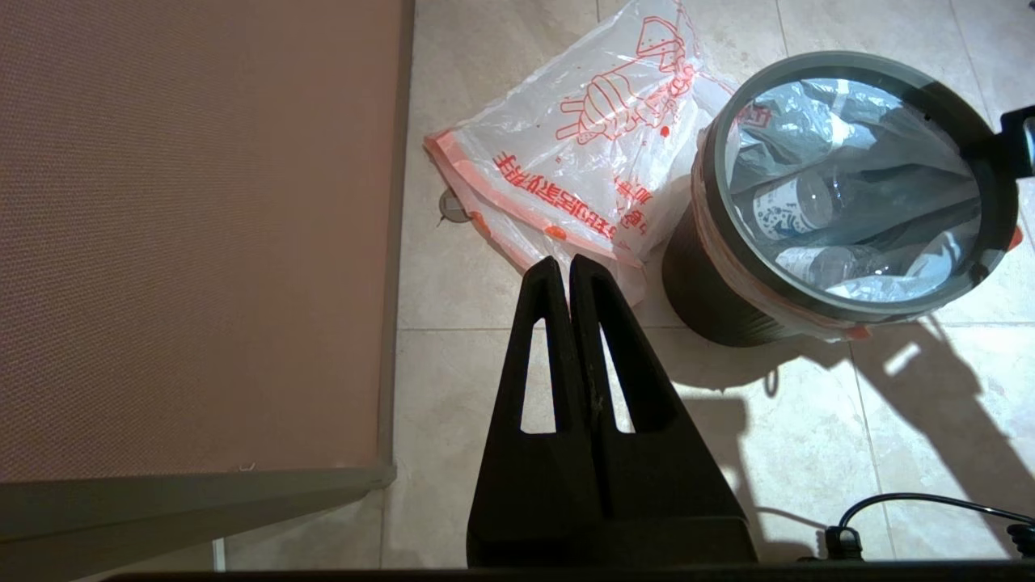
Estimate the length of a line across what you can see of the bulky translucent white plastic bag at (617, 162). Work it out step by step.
Real size ≈ 40.6 cm
Edges: (495, 244), (730, 87)
Size in pixels = √((730 − 495)² + (244 − 87)²) = 283 px
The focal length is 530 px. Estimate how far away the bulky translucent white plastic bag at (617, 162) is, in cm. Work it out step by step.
Distance = focal length × real size ÷ size in pixels = 530 × 40.6 ÷ 283 = 76.0 cm
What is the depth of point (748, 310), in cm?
53.9
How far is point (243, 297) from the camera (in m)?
0.312
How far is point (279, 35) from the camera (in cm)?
36.3
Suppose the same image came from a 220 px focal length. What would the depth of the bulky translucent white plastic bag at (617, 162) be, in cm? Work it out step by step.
Distance = focal length × real size ÷ size in pixels = 220 × 40.6 ÷ 283 = 31.6 cm
